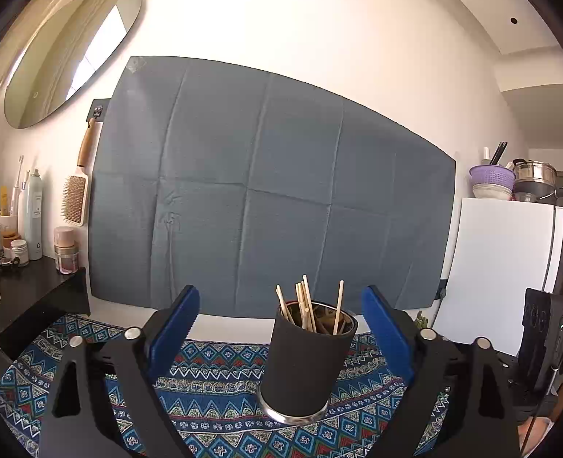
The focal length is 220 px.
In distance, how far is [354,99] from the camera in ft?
1.70

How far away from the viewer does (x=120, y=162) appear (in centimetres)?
38.1

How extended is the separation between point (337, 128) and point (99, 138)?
58.3 centimetres

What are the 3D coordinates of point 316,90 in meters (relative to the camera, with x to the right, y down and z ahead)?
(0.089, -0.350, 0.484)

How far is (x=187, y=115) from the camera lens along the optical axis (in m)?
0.41

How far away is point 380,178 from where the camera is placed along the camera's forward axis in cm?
57.1

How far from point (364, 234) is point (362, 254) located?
5.4 centimetres

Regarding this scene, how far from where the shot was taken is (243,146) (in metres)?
0.46

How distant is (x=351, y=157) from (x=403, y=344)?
53.4 cm

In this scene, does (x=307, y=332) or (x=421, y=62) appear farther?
(x=421, y=62)

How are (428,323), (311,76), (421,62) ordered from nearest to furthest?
(311,76) → (421,62) → (428,323)

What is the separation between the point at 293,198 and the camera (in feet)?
1.65

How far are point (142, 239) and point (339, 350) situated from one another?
0.43 m

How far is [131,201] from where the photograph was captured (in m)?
0.40

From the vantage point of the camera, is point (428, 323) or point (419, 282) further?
point (428, 323)

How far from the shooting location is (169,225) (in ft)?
1.42

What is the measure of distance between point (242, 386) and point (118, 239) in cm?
39.4

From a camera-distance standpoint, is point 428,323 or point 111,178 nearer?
point 111,178

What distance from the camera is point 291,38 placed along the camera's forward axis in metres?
0.44

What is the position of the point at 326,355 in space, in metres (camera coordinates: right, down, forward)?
(0.051, 0.141, 0.218)

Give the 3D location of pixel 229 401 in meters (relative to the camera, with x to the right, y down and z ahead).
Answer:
(-0.075, 0.252, 0.248)

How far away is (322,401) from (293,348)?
10.8 cm

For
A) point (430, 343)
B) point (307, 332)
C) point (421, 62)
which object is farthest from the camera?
point (421, 62)
